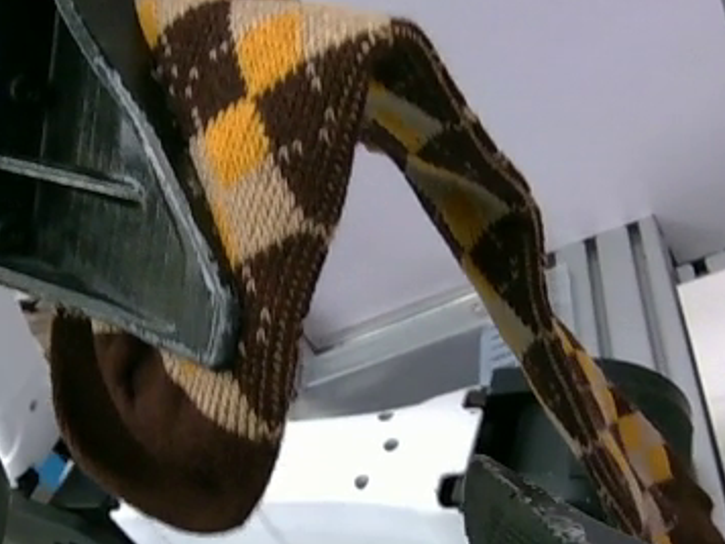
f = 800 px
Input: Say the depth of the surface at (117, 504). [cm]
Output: Roughly 38.5cm.
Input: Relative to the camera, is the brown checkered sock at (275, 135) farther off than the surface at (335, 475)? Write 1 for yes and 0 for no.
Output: 0
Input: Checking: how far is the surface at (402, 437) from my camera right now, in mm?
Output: The surface at (402, 437) sits about 326mm away.
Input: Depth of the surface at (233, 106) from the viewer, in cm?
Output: Maybe 12.7cm.
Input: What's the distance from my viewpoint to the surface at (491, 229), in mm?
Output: It's about 160mm away.
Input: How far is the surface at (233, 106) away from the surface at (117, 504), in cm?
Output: My estimate is 31.4cm.
